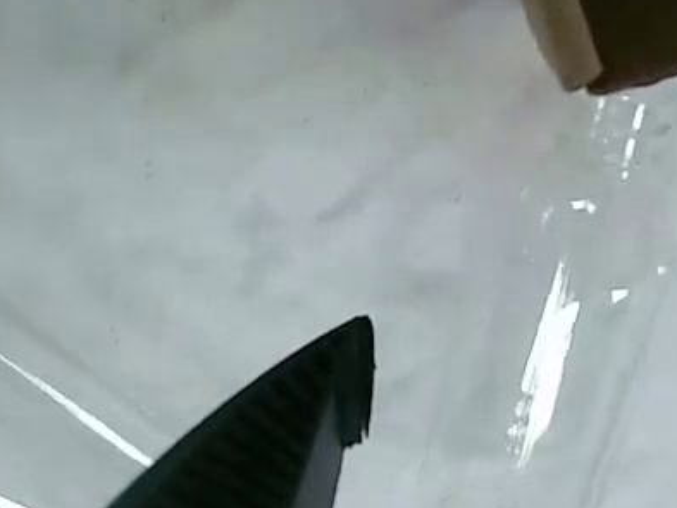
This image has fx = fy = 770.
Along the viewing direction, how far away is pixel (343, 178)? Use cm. Estimated at 19 cm.
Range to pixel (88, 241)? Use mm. The camera is 202 mm from pixel (88, 241).
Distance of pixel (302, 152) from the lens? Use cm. About 19 cm.
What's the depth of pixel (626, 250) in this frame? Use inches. Depth: 7 in.
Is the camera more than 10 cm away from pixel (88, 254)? Yes
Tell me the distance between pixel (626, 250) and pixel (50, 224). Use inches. 6 in
